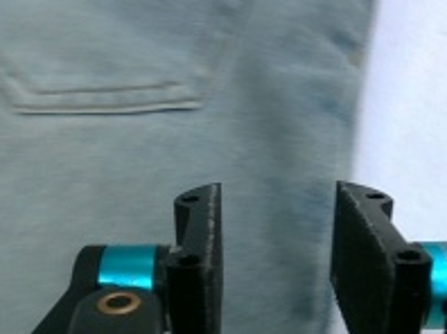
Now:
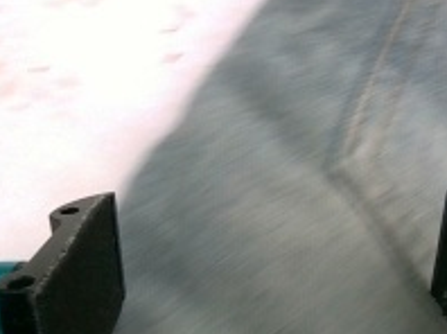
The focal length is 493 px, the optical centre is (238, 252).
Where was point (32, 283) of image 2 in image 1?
on the gripper
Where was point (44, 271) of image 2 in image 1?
on the gripper
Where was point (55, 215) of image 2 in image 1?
on the gripper
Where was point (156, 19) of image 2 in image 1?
out of view
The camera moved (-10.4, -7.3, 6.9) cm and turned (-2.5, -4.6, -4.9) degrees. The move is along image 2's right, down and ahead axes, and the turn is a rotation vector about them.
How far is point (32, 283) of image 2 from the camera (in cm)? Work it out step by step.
In image 1: it moves with the camera, so can't triangulate
Estimated depth ≈ 7.5 cm
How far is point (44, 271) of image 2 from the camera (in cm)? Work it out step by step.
In image 1: it moves with the camera, so can't triangulate
Estimated depth ≈ 7.6 cm
